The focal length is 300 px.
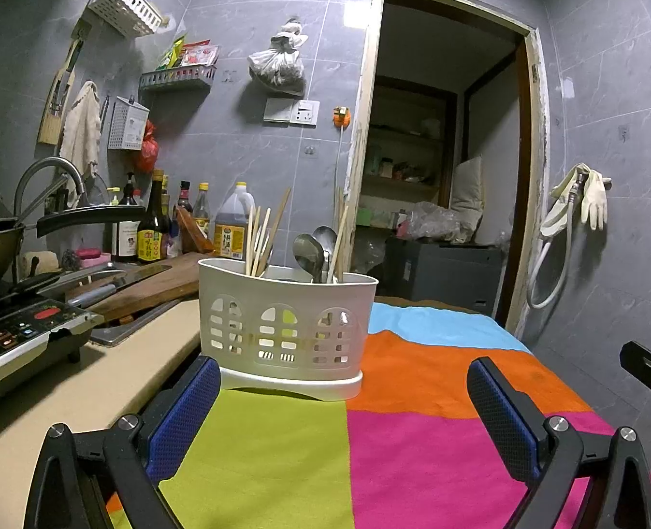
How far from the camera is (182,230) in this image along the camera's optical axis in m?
0.75

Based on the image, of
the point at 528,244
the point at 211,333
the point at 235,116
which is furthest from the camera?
the point at 528,244

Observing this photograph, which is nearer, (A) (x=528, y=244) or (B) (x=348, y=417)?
(B) (x=348, y=417)

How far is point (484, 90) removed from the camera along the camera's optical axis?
1569 mm

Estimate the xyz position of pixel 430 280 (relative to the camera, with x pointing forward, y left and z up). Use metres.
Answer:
(1.309, -0.482, -0.072)

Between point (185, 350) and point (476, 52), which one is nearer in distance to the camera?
point (185, 350)

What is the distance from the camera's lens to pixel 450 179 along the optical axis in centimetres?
205.1

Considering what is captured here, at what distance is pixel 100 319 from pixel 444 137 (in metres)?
2.38

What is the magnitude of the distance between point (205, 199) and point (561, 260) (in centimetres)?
128.5

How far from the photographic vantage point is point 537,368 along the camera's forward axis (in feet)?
1.20

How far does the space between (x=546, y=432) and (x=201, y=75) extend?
104.6cm

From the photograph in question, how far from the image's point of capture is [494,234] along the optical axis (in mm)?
1462

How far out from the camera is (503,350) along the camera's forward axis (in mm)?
431

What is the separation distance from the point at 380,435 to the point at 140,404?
9.17 inches

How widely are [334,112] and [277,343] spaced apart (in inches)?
31.47

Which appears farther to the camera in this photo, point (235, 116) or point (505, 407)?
point (235, 116)

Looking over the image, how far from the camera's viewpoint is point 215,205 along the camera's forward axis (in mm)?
907

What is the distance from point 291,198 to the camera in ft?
2.98

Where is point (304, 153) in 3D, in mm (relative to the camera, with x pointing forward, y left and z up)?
(885, 67, 346)

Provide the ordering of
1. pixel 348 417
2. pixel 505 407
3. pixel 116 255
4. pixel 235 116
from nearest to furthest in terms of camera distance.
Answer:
1. pixel 505 407
2. pixel 348 417
3. pixel 116 255
4. pixel 235 116

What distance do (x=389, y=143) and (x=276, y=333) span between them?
217.5 cm

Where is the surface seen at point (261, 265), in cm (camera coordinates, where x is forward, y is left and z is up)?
(33.1, 7.2, -0.1)

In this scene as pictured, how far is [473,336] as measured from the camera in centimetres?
48.7
